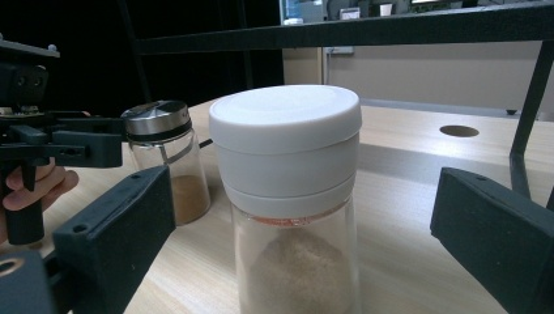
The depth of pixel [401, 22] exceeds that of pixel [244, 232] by 5.7cm.
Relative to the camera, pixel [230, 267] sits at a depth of 22.6cm.
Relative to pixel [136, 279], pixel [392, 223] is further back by 17.6cm.
